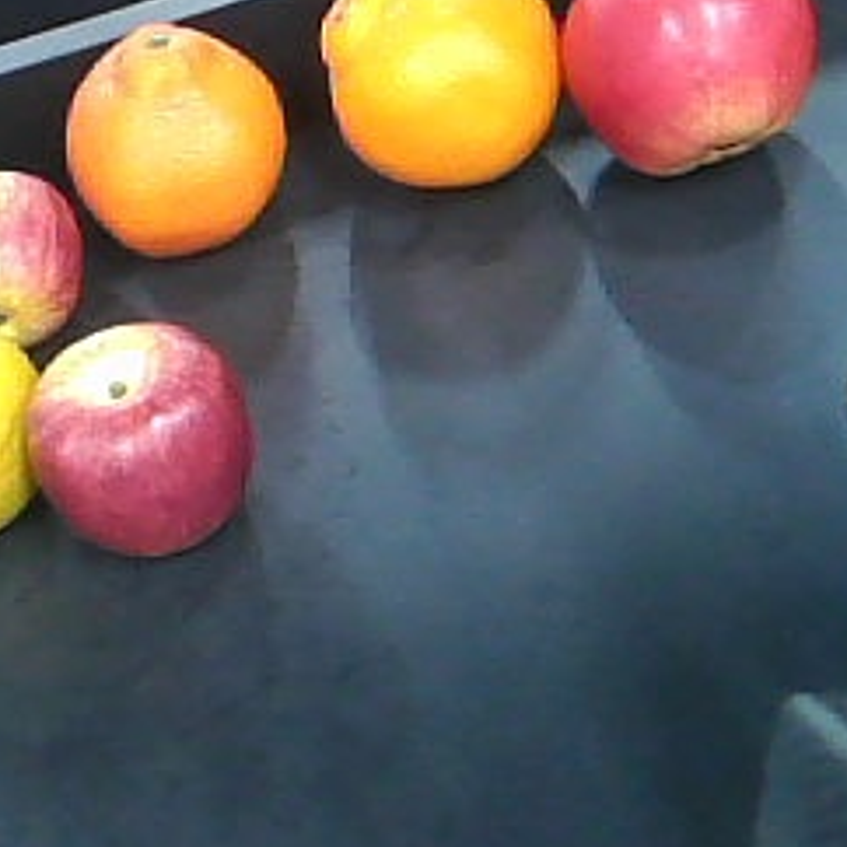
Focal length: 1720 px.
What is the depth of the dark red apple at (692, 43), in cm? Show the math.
Actual span ≈ 9.4 cm
Opposite edges: (567, 85), (813, 3)
Span in the image = √((813 − 567)² + (85 − 3)²) = 259 px
Depth = focal length × actual span ÷ span in the image = 1720 × 9.4 ÷ 259 = 62.4 cm
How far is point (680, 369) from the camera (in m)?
0.619
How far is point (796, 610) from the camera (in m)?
0.535
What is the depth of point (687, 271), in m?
0.655
